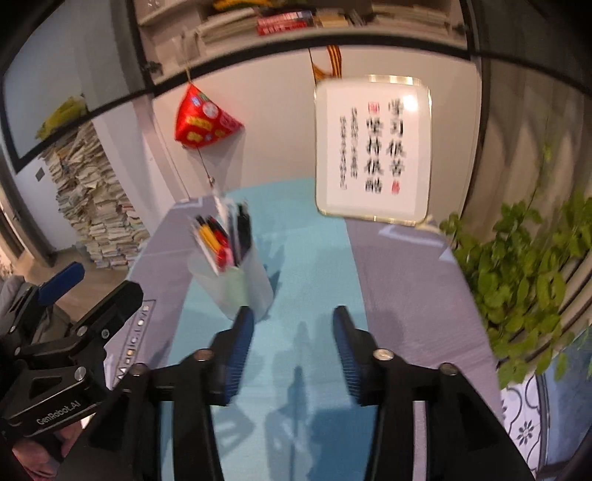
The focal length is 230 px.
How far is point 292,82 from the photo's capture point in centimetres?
49.2

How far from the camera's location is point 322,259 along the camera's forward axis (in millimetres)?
323

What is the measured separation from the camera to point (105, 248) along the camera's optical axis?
1.110 m

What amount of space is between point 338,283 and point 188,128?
0.502 m

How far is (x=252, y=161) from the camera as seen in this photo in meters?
0.677

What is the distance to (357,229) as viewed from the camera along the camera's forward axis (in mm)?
352

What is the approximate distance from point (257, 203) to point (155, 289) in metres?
0.263

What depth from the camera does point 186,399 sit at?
0.172 feet

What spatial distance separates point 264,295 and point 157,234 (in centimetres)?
35.2

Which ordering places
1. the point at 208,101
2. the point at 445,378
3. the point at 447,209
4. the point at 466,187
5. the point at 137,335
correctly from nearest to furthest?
the point at 445,378 → the point at 137,335 → the point at 208,101 → the point at 466,187 → the point at 447,209

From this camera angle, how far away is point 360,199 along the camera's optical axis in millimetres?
355

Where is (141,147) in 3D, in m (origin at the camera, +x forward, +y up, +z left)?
(0.568, 0.348, 0.504)

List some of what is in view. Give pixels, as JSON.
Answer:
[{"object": "leafy plant", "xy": [525, 281]}]

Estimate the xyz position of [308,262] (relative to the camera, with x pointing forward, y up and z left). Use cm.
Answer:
(32.4, -1.4, -2.0)

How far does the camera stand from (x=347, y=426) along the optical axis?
16.5 centimetres

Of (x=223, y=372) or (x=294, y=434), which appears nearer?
(x=223, y=372)

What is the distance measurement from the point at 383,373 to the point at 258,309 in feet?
0.690
